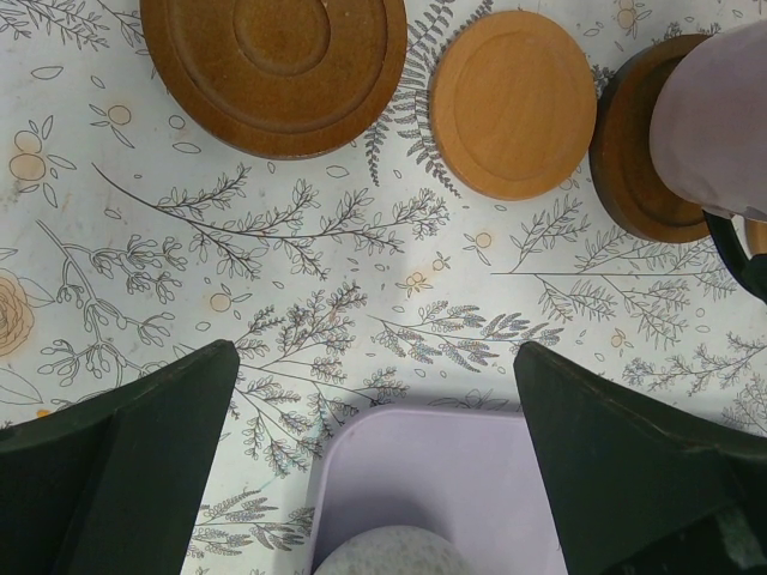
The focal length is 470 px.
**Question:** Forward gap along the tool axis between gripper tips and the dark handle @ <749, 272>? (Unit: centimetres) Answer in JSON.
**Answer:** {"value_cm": 5.9}

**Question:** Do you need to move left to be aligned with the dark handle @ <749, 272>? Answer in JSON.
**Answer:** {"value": false}

